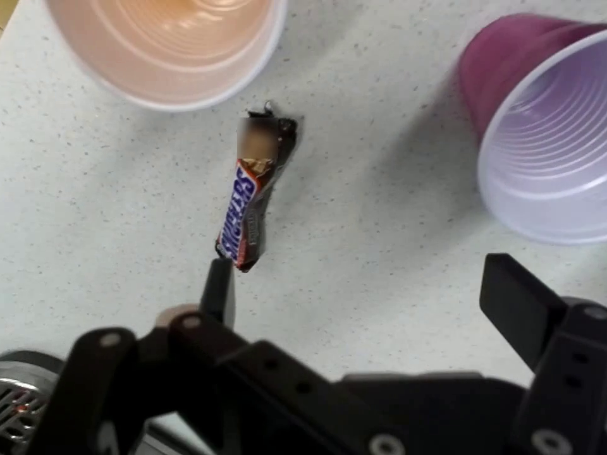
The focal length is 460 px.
the tabletop at (115, 208) distance from viewpoint ... 14.1 inches
camera-to-surface at (154, 257) distance ... 15.2 inches
direct distance the tabletop at (115, 208)–the surface at (154, 257) ... 2.1 inches
the surface at (296, 31) camera depth ... 10.9 inches
